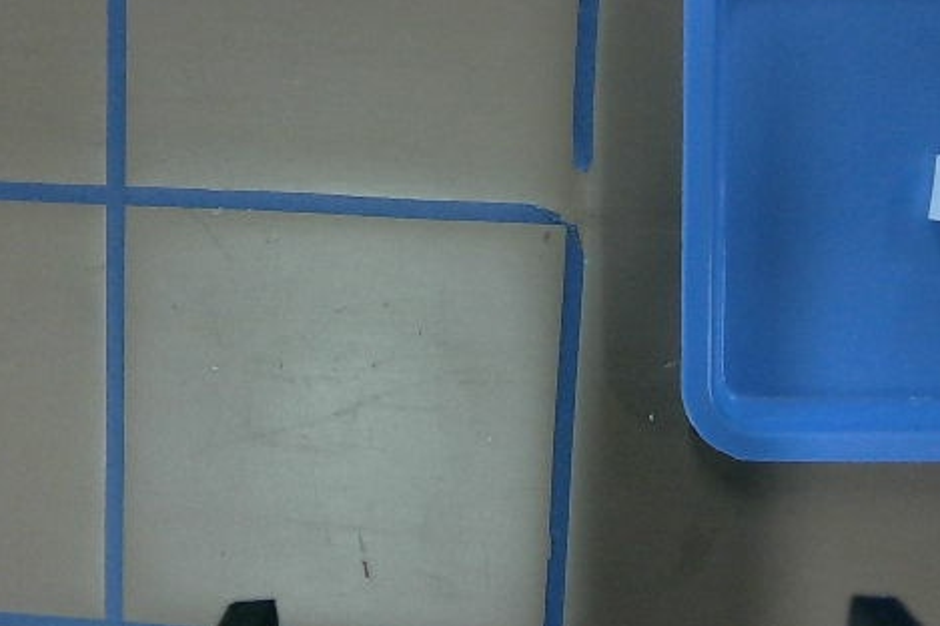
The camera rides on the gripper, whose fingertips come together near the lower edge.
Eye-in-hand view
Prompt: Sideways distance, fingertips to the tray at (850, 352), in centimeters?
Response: right 16.6

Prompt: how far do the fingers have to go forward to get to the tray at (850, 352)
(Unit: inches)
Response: 12.4

